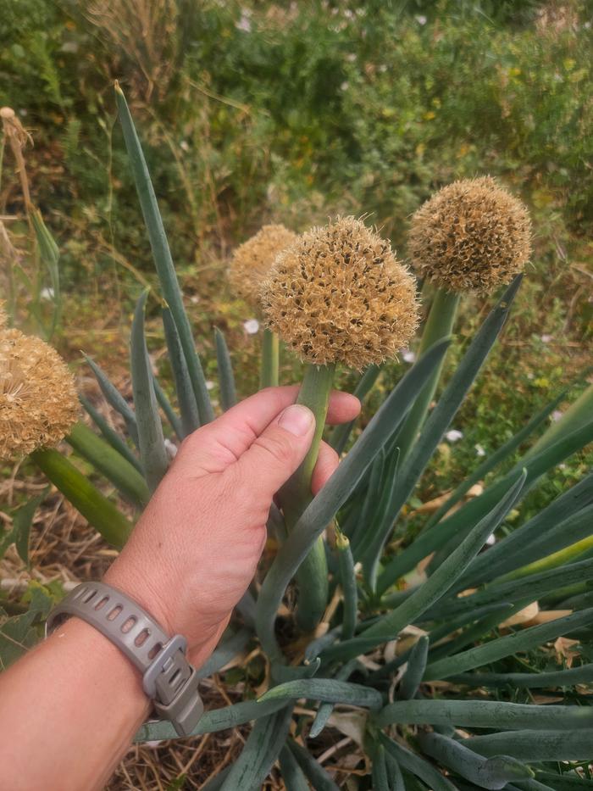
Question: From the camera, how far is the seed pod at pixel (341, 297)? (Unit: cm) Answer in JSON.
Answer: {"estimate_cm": 25}

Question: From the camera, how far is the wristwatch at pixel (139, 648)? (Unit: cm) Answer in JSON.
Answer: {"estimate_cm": 25}

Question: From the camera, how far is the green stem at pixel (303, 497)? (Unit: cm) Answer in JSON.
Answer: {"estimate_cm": 30}

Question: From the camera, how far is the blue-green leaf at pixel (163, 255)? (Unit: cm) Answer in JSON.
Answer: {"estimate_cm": 29}

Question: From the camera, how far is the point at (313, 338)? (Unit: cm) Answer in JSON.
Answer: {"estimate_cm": 25}

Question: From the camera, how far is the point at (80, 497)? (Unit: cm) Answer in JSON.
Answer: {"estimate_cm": 32}

